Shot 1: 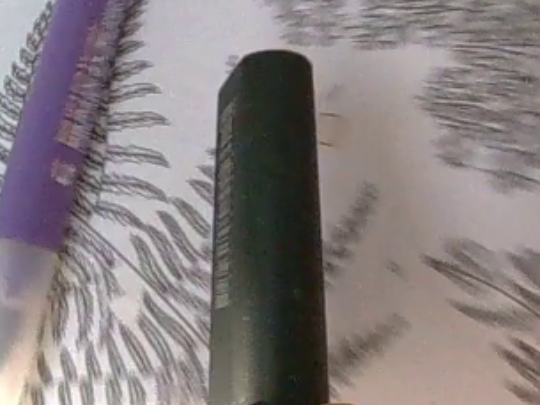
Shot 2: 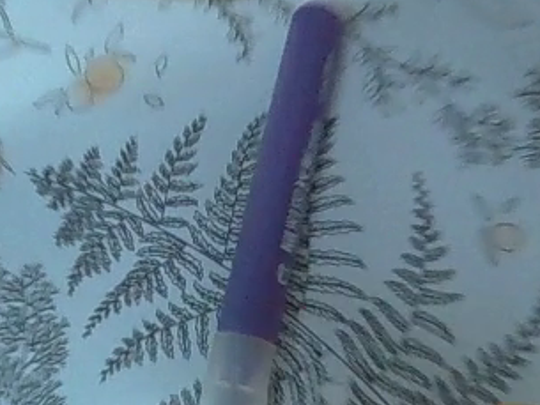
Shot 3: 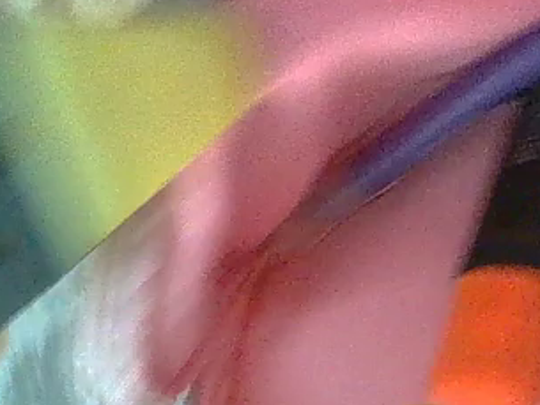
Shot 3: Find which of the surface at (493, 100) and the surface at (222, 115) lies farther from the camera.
The surface at (493, 100) is farther.
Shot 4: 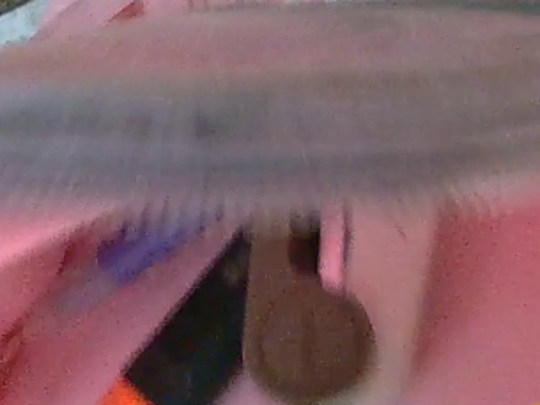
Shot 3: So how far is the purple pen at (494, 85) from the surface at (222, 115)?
Estimated: 4.8 inches.
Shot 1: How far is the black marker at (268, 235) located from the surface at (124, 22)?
About 3.2 inches apart.
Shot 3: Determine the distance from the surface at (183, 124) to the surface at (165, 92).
Estimated: 0.2 inches.
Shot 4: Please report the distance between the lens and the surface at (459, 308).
Around 6.0 inches.
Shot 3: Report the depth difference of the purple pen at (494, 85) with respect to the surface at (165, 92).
3.9 inches.
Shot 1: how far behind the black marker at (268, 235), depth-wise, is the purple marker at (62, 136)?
Roughly 1.6 inches farther from the camera.
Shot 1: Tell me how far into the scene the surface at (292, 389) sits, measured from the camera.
Around 3.8 inches.
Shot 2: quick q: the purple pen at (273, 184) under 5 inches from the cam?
No.
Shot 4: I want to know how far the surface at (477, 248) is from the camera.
Its depth is about 6.2 inches.
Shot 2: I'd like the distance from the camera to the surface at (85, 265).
The surface at (85, 265) sits about 7.5 inches away.
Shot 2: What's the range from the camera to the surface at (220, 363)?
It's roughly 6.5 inches from the lens.
